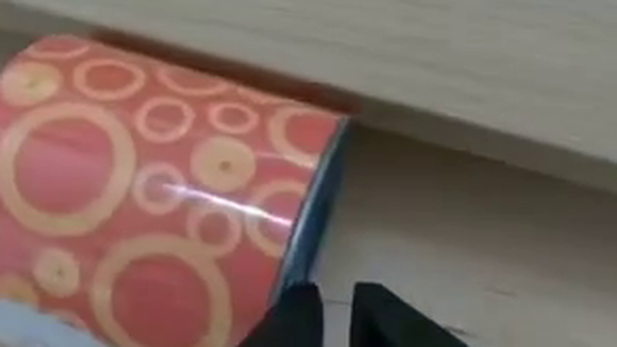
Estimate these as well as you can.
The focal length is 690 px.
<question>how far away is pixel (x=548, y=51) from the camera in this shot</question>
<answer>about 13.7 cm</answer>
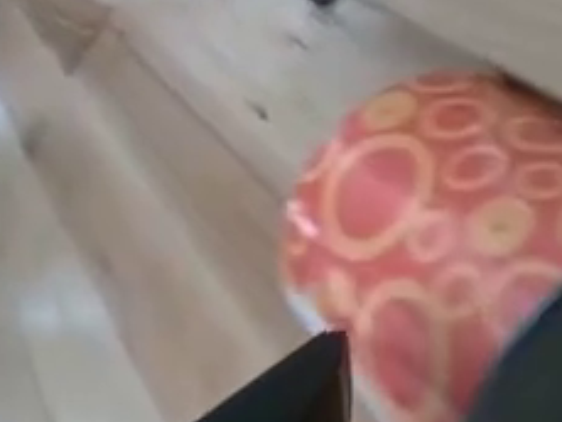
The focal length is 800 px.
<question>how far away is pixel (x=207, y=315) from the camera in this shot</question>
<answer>about 25.8 cm</answer>
